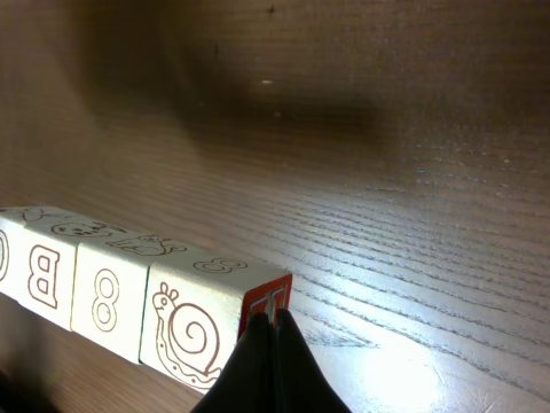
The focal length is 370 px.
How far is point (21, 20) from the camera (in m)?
0.291
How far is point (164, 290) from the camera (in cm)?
10.7
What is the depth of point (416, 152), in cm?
16.5
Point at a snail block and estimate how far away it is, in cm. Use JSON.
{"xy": [147, 293], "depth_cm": 11.0}
